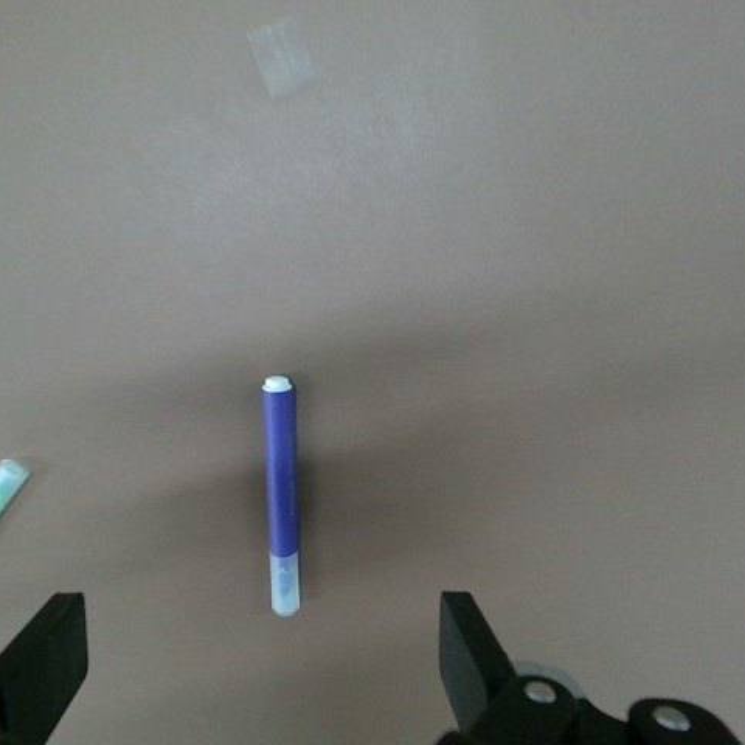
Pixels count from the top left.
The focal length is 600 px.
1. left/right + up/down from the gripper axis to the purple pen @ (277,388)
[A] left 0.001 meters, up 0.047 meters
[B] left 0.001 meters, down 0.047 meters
A
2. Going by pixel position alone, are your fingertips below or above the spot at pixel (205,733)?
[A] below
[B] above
B
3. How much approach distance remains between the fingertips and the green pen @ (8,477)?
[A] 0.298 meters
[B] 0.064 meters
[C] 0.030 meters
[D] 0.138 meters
D
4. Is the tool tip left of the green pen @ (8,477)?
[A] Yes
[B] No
B
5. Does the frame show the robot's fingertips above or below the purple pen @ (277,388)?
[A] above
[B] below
B
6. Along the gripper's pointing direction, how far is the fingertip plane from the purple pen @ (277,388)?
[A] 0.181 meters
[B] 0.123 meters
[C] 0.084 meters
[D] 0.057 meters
B
